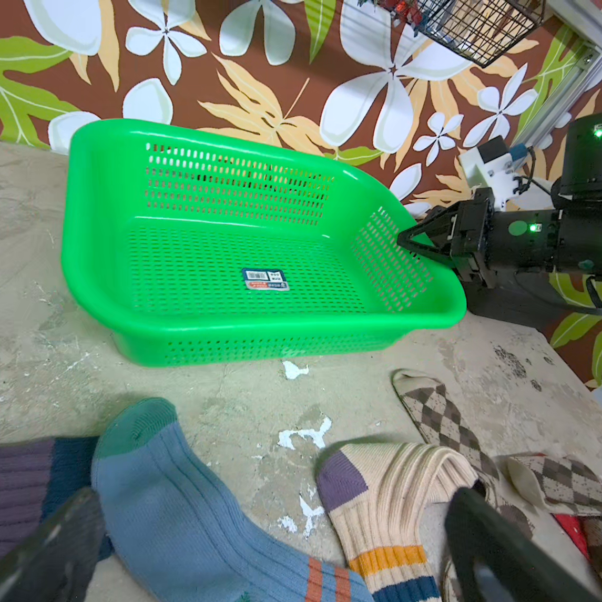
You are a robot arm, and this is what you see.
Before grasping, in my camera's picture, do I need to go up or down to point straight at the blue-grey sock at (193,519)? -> Down.
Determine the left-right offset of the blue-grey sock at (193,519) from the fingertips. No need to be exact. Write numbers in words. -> Two inches left.
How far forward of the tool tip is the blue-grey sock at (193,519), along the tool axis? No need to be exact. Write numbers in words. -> Three inches.
